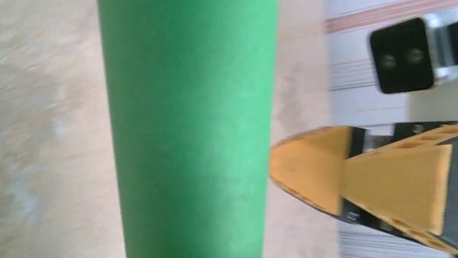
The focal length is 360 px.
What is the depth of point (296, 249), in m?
0.48
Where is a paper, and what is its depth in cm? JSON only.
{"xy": [193, 149], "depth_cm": 4.2}
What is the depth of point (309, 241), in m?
0.53
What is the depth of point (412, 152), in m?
0.14
